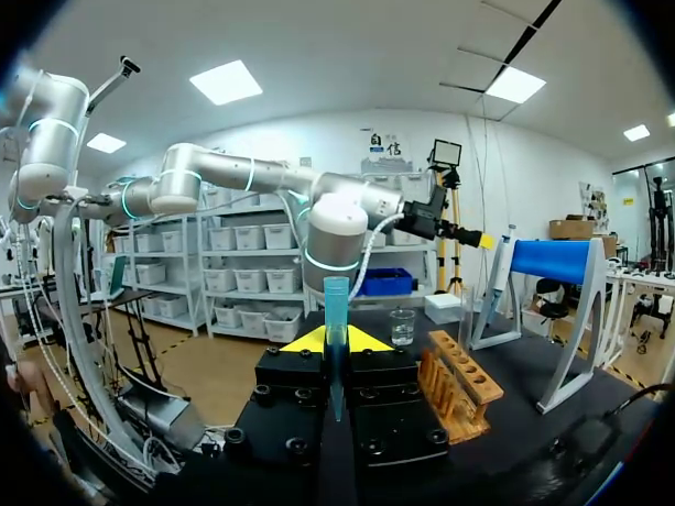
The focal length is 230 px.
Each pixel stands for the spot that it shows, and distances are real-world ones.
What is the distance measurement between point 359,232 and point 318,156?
95.10 inches

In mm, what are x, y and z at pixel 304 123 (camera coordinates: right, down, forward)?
(-408, -1581, 2518)

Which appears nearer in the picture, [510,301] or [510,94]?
[510,94]

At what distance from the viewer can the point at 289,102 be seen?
225.2 cm

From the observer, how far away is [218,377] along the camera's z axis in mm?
1469

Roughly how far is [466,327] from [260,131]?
10.007 feet

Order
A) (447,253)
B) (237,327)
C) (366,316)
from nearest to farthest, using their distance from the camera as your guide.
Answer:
(366,316)
(237,327)
(447,253)

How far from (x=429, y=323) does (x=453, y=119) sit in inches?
111.21

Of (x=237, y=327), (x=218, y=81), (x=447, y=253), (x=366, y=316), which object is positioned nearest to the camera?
(x=366, y=316)

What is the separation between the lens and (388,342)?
1.957 ft

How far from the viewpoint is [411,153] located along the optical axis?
2437 mm

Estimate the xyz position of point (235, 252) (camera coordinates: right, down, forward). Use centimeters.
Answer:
(-99.7, 0.1, 211.4)

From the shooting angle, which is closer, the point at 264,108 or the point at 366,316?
the point at 366,316

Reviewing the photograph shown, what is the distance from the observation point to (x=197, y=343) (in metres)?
2.005

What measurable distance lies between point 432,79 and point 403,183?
1227 mm

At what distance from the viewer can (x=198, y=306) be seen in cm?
236.7

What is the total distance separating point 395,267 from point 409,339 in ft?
6.538

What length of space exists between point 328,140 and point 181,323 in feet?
9.257

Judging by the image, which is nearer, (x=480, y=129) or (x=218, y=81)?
(x=218, y=81)

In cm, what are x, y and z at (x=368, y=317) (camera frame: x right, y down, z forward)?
(11.1, 23.4, 81.8)

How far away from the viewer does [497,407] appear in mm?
251

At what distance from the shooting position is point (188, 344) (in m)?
1.958

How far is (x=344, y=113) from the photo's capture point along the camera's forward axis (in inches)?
97.31
